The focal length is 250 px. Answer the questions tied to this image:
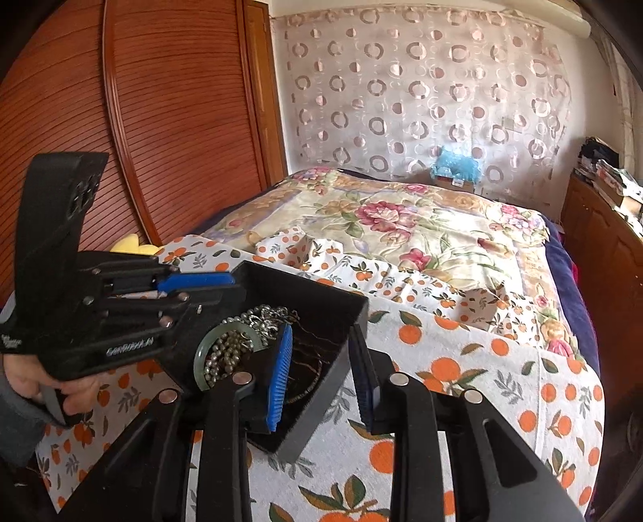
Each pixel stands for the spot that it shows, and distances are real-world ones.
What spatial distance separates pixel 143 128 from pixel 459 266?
1175mm

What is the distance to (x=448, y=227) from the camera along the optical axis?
2.840ft

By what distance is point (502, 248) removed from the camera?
73.6cm

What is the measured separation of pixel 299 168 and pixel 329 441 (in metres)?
2.323

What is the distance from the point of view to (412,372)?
0.600 ft

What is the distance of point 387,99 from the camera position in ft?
4.800

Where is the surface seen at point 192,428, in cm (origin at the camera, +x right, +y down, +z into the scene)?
(-4.2, 5.2, 6.1)

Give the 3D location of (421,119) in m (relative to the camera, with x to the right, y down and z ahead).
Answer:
(0.741, -1.113, 1.451)

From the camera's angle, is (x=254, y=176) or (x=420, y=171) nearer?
(x=254, y=176)

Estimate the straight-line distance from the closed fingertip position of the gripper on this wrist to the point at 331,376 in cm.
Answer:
3.3

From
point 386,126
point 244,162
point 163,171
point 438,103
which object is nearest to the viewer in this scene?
point 163,171

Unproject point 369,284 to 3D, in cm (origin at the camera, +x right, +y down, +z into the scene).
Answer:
(13.2, 3.7, 65.4)

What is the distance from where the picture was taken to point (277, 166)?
2.072 m

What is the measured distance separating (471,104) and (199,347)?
77.53 inches

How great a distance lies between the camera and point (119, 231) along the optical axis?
67.8 cm

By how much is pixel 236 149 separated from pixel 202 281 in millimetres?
1114

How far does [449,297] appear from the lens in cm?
57.9

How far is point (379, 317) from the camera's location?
9.07 inches

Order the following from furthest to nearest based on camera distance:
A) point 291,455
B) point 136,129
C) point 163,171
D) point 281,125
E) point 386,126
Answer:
1. point 281,125
2. point 386,126
3. point 163,171
4. point 136,129
5. point 291,455

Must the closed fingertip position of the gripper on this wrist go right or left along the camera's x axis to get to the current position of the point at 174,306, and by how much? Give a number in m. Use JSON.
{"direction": "left", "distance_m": 0.082}

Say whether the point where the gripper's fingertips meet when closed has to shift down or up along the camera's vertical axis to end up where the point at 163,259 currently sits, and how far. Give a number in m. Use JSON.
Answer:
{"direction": "up", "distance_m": 0.056}

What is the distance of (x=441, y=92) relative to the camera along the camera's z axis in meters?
1.245

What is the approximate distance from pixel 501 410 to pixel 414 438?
0.545 ft

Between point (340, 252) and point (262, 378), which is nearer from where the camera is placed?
point (262, 378)

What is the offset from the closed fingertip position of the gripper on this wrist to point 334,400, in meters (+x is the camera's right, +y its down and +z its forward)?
(0.010, 0.064, 0.045)

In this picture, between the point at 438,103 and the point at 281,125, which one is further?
the point at 281,125

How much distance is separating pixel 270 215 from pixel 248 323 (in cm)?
80.9
